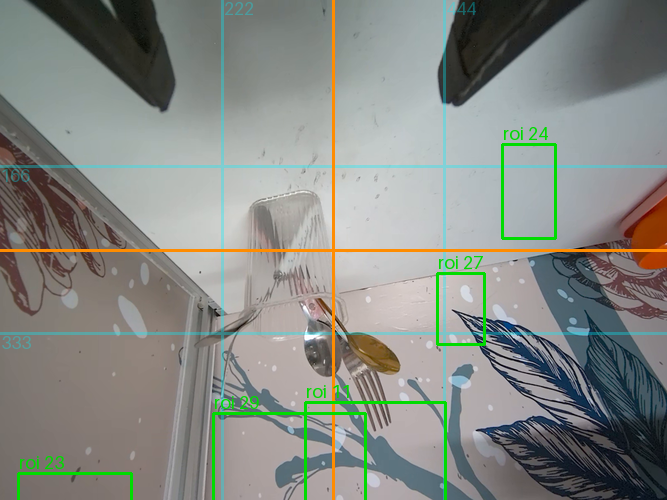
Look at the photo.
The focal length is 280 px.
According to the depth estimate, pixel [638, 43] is 0.22 m from the camera.
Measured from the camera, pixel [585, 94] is 0.25 m away.
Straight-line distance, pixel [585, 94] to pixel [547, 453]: 0.42 m.
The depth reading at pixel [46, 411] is 0.24 m.
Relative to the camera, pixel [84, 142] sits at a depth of 0.21 m.
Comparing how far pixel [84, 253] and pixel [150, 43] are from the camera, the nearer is pixel [150, 43].
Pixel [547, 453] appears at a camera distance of 0.41 m.
